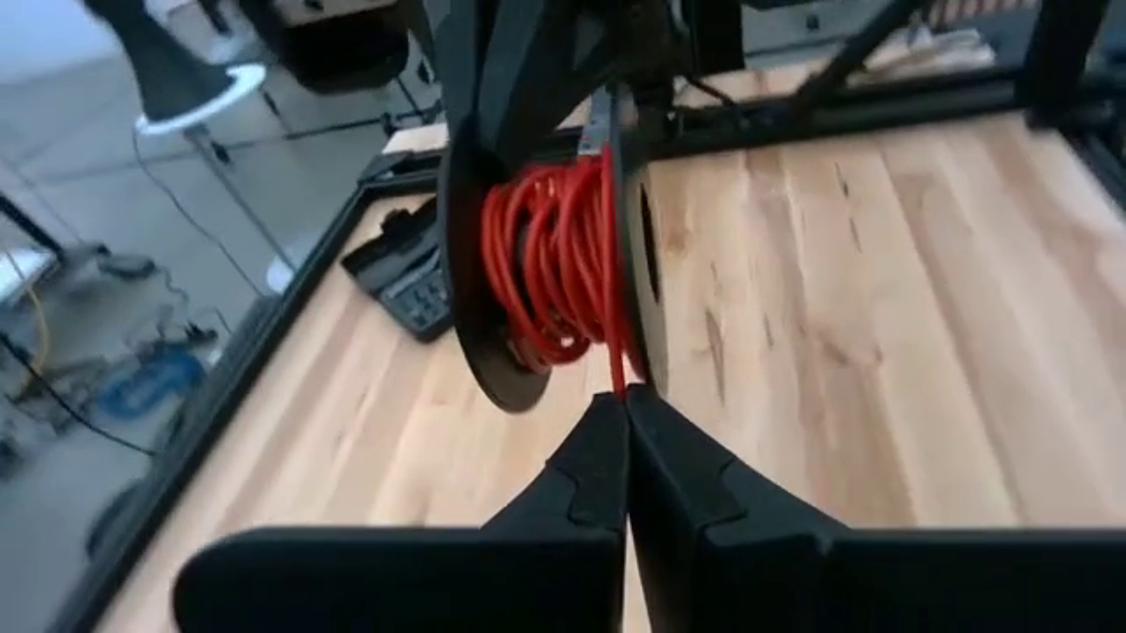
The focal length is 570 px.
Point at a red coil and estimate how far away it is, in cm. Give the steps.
Location: (569, 313)
Endpoints: (540, 167), (570, 362)
Span in the image = sqrt((570 - 540)^2 + (362 - 167)^2) = 197 px
Real span ≈ 4.2 cm
Depth = focal length * real span / span in the image = 570 * 4.2 / 197 = 12.2 cm
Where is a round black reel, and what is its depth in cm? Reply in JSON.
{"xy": [470, 173], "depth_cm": 12.2}
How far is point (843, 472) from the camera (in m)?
0.35
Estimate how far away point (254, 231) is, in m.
2.52
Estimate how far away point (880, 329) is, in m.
0.42
